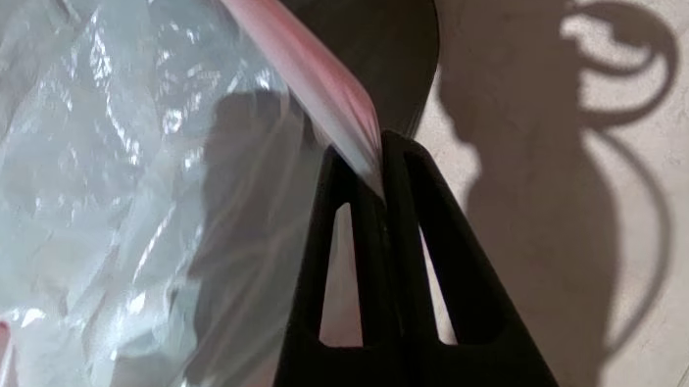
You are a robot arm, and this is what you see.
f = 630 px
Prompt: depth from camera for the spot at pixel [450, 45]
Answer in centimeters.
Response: 42.6 centimeters

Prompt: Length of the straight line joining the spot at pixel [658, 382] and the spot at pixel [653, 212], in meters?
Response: 0.142 meters

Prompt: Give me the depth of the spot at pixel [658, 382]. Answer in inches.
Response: 19.4 inches

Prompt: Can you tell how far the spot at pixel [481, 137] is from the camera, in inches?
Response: 17.6 inches

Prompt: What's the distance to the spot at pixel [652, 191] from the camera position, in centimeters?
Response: 43.7 centimeters

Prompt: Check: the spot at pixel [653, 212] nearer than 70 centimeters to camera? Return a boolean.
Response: true

